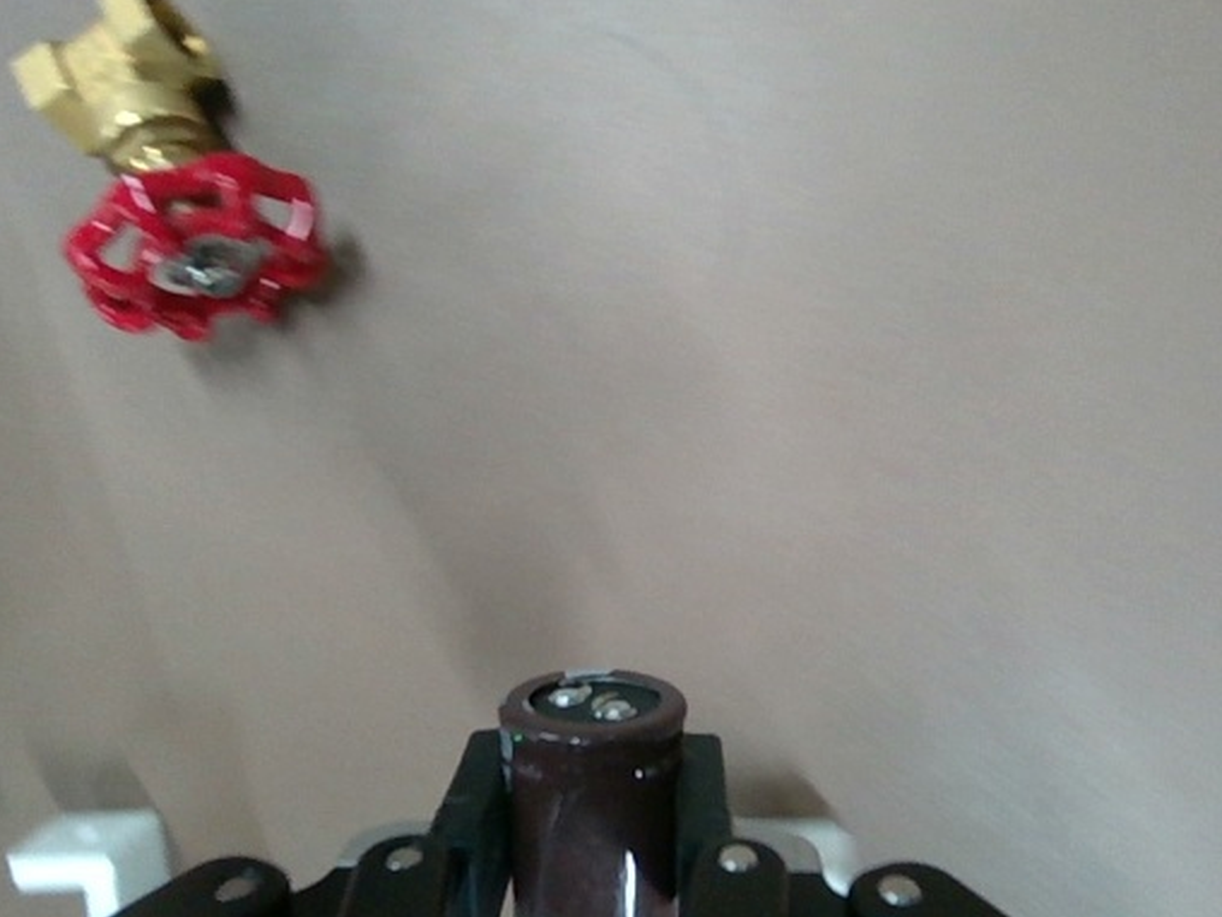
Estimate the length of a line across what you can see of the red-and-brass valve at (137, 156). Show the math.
True size ≈ 7.2 cm
Edge pixels: (54, 41), (251, 314)
Size in pixels = √((251 - 54)² + (314 - 41)²) = 337 px
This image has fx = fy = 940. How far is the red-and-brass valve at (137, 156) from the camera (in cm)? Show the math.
Depth = focal length · true size / size in pixels = 940 · 7.2 / 337 = 20.1 cm
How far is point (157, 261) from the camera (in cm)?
18.3
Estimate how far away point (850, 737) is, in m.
0.225
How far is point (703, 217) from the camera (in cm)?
21.5
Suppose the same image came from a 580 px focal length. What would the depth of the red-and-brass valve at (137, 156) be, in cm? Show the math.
Depth = focal length · true size / size in pixels = 580 · 7.2 / 337 = 12.4 cm
